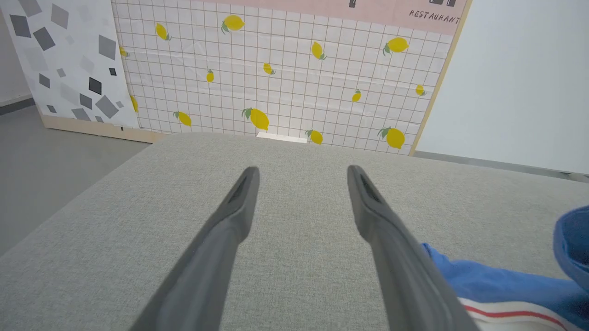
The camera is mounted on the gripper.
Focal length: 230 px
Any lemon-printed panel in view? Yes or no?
Yes
